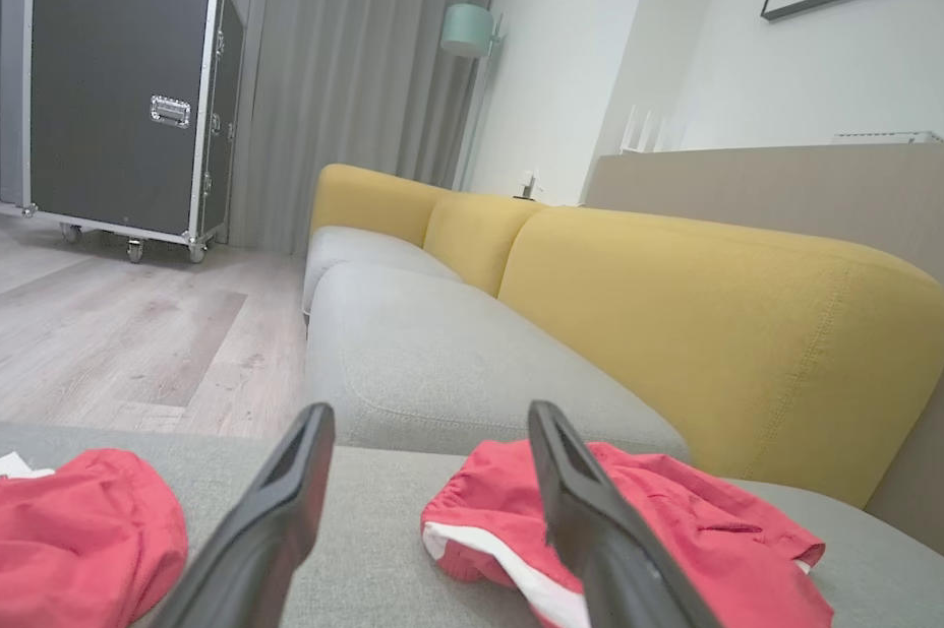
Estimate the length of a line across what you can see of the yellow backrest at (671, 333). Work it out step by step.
True size ≈ 110.7 cm
Endpoints: (499, 295), (931, 391)
Size in the image = √((931 - 499)² + (391 - 295)²) = 443 px
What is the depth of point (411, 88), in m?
3.306
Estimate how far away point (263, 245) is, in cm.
343.5
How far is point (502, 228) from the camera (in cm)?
173.2
